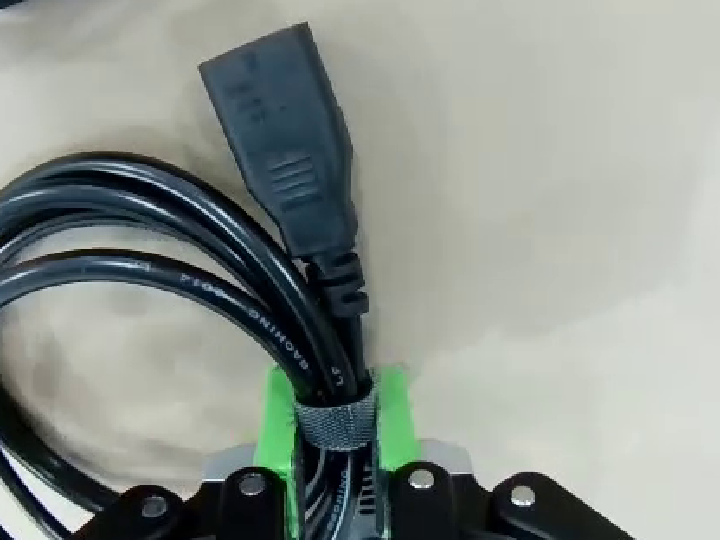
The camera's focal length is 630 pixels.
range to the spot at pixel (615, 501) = 195 mm
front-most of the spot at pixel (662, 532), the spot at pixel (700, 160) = The spot at pixel (700, 160)
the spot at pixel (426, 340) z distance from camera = 163 mm
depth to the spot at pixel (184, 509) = 100 mm
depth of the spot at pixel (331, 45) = 128 mm
